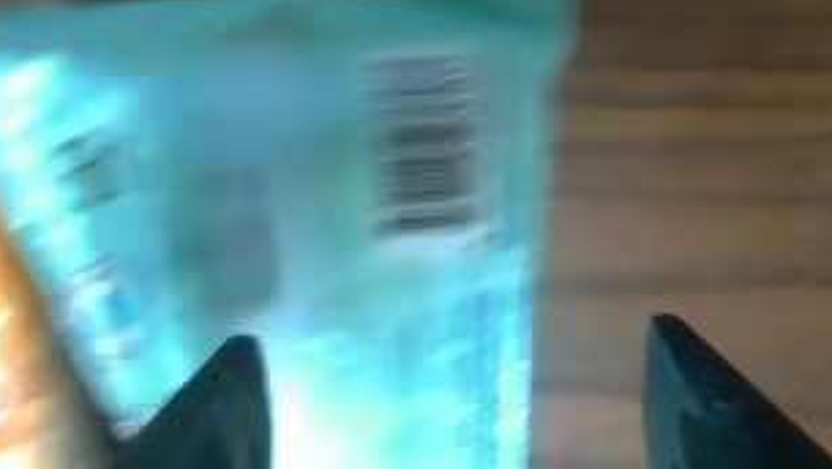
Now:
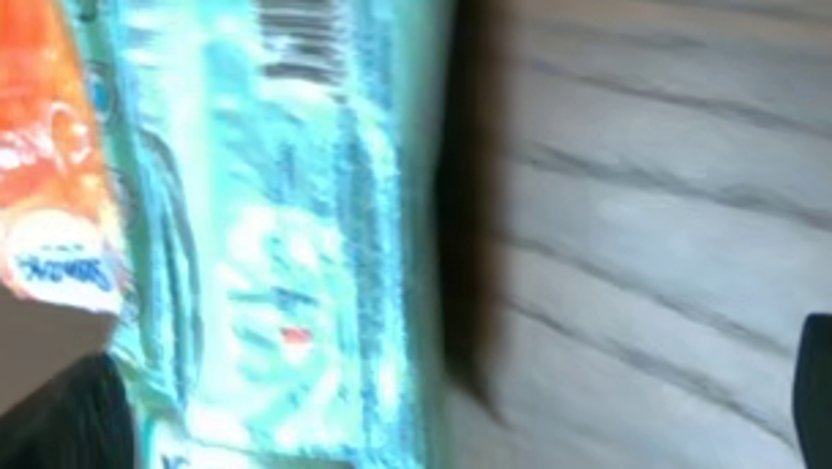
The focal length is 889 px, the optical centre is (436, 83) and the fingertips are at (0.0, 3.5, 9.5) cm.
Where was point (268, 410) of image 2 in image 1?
out of view
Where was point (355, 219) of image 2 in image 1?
[477, 389]
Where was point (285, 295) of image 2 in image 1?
out of view
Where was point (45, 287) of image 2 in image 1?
out of view
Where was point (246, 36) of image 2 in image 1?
[356, 192]
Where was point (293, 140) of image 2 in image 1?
[414, 309]
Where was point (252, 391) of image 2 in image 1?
out of view
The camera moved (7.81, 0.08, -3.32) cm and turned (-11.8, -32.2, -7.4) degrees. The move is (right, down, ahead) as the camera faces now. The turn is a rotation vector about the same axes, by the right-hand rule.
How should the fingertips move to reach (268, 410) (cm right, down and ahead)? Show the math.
In image 1: out of view, so can't triangulate
Estimated depth ≈ 15.7 cm
Right of the camera = (x − centre x) × depth / focal length = (268 − 436) × 15.7 / 889 = -3.0 cm
Down from the camera = (y − centre y) × depth / focal length = (410 − 83) × 15.7 / 889 = 5.8 cm
From the fingertips = (right, down, depth) − fingertips = (-3.0, 5.8, 15.7) − (0.0, 3.5, 9.5) = (-3.0, 2.3, 6.2) cm
Would the fingertips close on that exact spot? no
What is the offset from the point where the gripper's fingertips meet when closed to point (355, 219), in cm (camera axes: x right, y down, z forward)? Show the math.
In image 1: (477, 389)
Lens distortion: small
Without the rotation = (477, 389) rotated by (11.8, 32.2, 7.4) degrees = (998, 269)
Shift in x = 998 − 355 = 643 px
Pixels from centre = 998 − 436 = 562 px
Depth = (focal length × move right − pixels from centre × move ahead) / shift = (889 × 7.81 − 562 × (-3.32)) / 643 = (6943.09 − (-1865.84)) / 643 = 8808.93 / 643 = 13.7 cm
Right of the camera = (x − centre x) × depth / focal length = (355 − 436) × 13.7 / 889 = -1.2 cm
Down from the camera = (y − centre y) × depth / focal length = (219 − 83) × 13.7 / 889 = 2.1 cm
From the fingertips = (right, down, depth) − fingertips = (-1.2, 2.1, 13.7) − (0.0, 3.5, 9.5) = (-1.2, -1.4, 4.2) cm
Would the fingertips close on that exact spot? no
